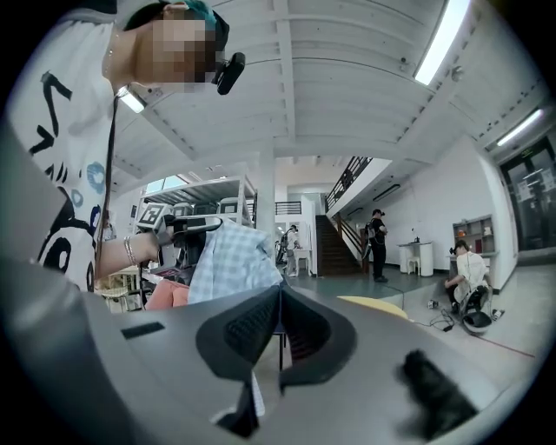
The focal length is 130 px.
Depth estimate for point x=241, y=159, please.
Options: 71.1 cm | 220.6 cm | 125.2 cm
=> 220.6 cm
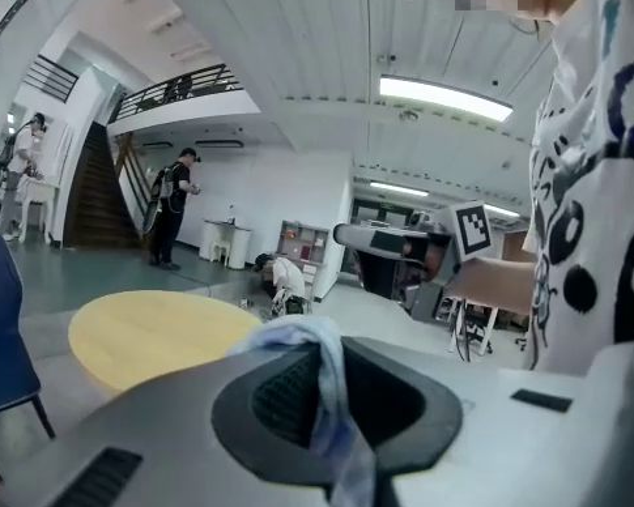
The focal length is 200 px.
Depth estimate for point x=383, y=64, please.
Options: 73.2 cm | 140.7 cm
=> 140.7 cm
